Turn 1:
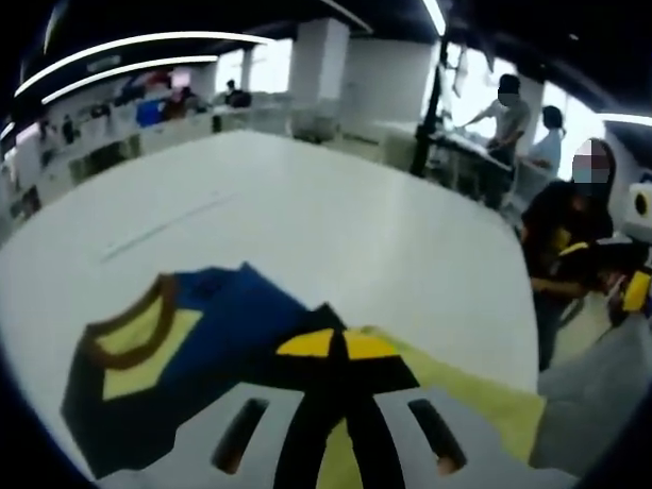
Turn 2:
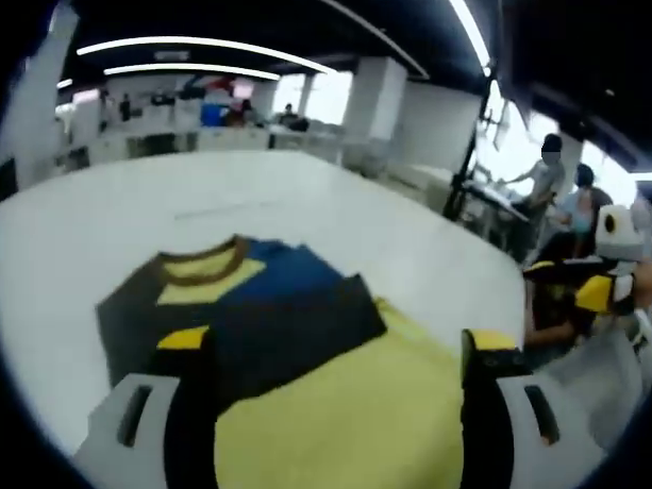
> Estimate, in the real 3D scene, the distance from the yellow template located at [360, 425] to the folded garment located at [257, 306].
6.2 inches.
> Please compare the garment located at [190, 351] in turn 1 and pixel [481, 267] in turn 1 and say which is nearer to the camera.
The garment located at [190, 351] in turn 1.
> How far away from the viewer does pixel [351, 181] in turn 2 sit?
32.1 inches.
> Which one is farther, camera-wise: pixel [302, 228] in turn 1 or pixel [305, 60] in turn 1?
Pixel [305, 60] in turn 1.
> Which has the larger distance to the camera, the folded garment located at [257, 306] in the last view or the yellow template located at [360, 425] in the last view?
The folded garment.
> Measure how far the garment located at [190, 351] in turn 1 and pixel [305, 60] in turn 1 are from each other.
182.0 inches.
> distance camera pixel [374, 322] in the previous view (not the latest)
8.6 inches.
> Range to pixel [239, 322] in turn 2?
8.2 inches.
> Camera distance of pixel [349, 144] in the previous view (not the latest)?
160.7 inches.
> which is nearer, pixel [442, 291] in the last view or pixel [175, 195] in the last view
Pixel [442, 291] in the last view.
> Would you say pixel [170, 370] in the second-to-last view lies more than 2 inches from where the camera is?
Yes.
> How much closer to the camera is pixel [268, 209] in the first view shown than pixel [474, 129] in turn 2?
10.1 inches.
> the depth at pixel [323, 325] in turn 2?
8.9 inches.
